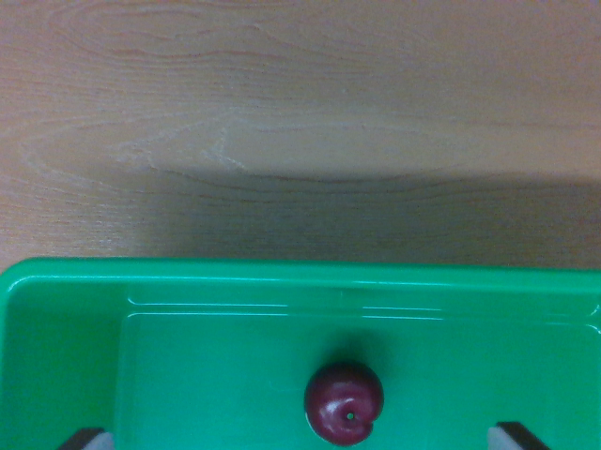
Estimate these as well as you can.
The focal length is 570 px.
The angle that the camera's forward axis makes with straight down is 6 degrees.
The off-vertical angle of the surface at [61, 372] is 8 degrees.
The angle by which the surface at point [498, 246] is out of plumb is 90 degrees.
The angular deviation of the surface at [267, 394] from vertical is 89 degrees.
